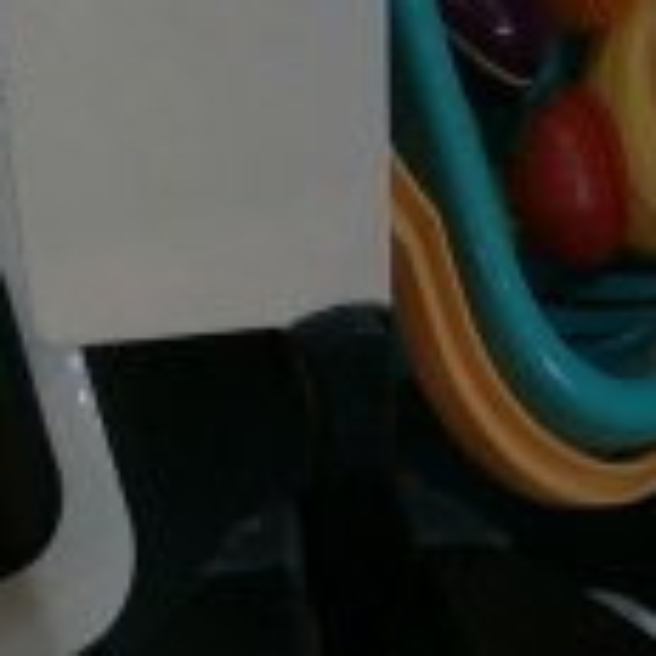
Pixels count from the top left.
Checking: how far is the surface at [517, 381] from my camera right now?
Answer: The camera is separated from the surface at [517, 381] by 20.8 centimeters.
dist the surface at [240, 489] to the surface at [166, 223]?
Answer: The distance of the surface at [240, 489] from the surface at [166, 223] is about 18.1 centimeters.
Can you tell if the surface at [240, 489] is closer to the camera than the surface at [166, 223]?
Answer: no
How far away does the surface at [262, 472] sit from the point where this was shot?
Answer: The surface at [262, 472] has a depth from the camera of 28.7 centimeters.
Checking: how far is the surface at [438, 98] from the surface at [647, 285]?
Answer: From the surface at [438, 98] to the surface at [647, 285] it is 18.5 centimeters.
